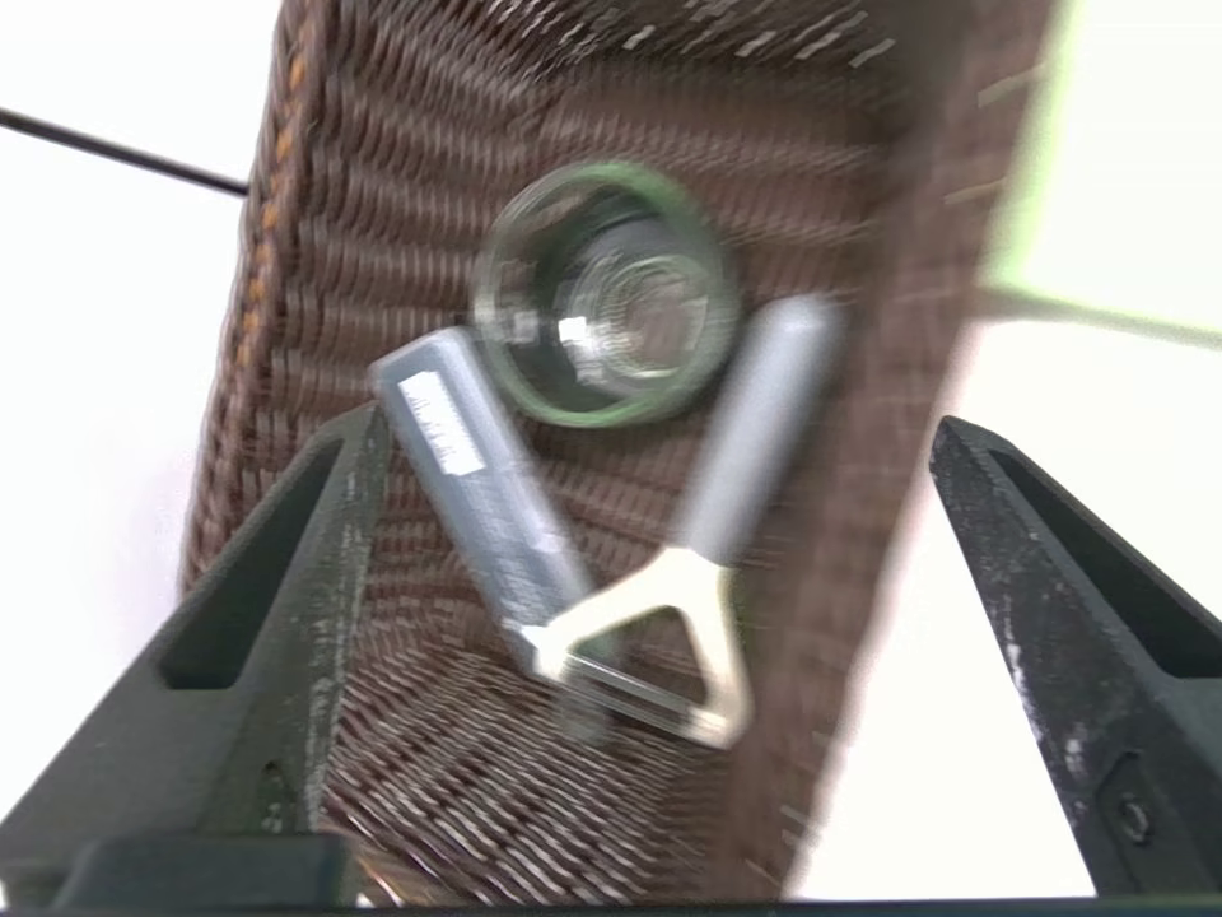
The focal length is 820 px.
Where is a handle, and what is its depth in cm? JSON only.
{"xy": [787, 354], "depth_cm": 24.2}
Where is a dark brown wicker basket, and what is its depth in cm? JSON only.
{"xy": [821, 110], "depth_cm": 25.7}
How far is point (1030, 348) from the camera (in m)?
0.244
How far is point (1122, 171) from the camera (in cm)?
22.9
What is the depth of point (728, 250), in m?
0.274
